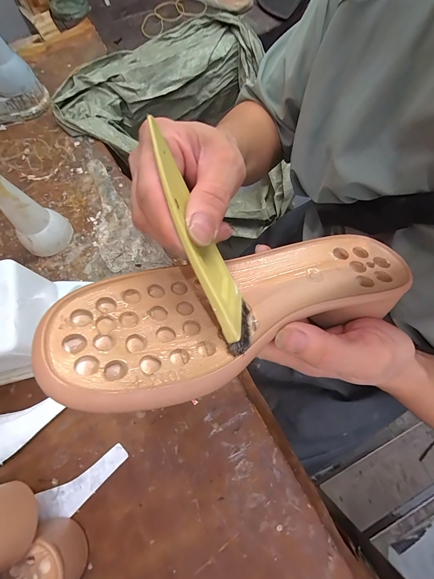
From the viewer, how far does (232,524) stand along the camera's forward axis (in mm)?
307

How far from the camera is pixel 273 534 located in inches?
11.89

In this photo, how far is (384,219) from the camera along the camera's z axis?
0.260 metres

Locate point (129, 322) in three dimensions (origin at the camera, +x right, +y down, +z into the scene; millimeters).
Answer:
(-55, 21, 174)

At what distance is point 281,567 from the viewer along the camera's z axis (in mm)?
292

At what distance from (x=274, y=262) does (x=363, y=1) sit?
0.209 m

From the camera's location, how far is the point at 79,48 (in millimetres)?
576

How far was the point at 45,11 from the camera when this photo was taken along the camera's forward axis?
0.626 metres

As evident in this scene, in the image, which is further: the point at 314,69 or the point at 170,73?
the point at 170,73

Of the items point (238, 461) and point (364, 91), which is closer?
point (364, 91)

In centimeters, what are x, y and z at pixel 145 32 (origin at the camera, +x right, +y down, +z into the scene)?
(-15.1, -54.1, 58.7)

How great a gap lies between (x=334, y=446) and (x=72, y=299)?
446mm

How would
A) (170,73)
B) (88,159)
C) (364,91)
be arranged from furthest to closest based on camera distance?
(170,73) → (88,159) → (364,91)

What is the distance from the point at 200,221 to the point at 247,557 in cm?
35.5

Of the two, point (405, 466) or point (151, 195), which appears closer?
point (151, 195)

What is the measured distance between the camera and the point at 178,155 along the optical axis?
16.4cm

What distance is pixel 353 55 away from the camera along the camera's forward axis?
0.230 meters

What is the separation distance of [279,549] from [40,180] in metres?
0.608

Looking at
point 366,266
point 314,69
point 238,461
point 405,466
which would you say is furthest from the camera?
point 405,466

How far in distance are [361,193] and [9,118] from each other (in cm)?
60.7

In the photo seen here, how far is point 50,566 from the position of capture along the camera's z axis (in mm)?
263

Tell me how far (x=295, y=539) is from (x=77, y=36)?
0.934 m

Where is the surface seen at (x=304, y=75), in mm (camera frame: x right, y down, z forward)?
(89, -217, 283)
